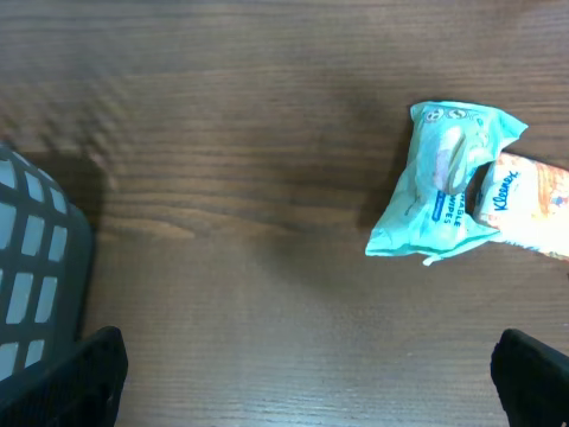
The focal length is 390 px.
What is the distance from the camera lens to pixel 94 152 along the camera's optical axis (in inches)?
12.41

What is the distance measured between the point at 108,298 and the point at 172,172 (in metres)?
0.102

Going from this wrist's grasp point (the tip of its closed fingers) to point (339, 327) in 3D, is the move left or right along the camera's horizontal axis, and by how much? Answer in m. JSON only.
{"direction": "right", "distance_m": 0.032}

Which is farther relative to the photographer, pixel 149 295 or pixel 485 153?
pixel 149 295

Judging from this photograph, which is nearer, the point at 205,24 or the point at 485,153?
the point at 485,153

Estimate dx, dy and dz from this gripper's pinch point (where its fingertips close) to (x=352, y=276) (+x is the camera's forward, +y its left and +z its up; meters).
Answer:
(0.167, -0.042, -0.009)

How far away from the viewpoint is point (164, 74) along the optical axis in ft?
1.066

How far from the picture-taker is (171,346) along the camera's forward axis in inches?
10.55

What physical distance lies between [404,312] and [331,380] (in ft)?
0.214

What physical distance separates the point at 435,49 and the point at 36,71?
33.8cm

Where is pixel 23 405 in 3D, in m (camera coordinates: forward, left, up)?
(0.066, 0.044, -0.032)

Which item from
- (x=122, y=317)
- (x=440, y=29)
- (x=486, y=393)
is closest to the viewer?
(x=486, y=393)

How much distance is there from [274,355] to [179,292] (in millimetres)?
80

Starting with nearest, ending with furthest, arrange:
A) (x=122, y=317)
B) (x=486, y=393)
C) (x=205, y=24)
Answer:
(x=486, y=393) < (x=122, y=317) < (x=205, y=24)

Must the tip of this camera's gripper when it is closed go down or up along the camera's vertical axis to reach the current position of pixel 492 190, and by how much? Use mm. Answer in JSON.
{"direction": "up", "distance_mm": 48}

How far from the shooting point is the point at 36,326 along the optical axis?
8.82 inches

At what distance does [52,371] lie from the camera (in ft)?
0.241

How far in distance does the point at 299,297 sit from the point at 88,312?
0.152 m

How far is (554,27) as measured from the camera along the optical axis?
28.8cm

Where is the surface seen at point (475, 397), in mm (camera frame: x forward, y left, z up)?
(232, -120, -116)

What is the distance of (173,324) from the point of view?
271 millimetres

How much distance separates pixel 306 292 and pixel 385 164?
109 mm

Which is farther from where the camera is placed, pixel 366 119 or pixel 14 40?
pixel 14 40

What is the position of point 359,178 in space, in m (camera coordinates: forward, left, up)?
(0.279, -0.055, 0.025)

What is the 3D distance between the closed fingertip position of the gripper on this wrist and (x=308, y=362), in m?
0.170

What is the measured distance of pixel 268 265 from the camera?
27.2cm

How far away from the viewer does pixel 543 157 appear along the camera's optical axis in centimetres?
26.4
